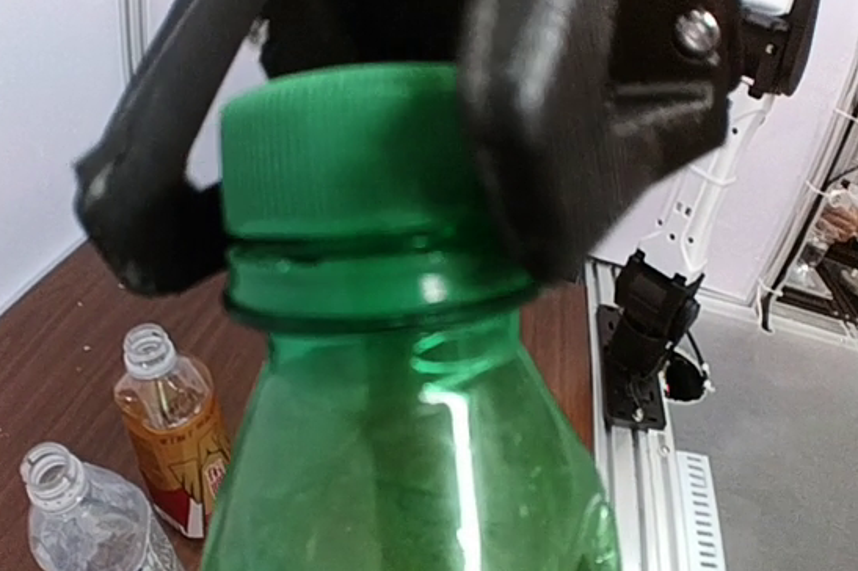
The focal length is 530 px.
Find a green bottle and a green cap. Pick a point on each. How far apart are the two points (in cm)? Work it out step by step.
Green bottle: at (414, 516), depth: about 5.9 cm
Green cap: at (359, 225), depth: about 5.8 cm
Offset in the image plane: about 3.4 cm
Depth offset = 5.9 - 5.8 = 0.1 cm
Total distance = sqrt(offset in the image plane^2 + depth offset^2) = sqrt(3.4^2 + 0.1^2) = 3.4 cm
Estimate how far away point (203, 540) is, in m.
0.36
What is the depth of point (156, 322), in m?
0.55
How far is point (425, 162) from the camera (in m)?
0.06
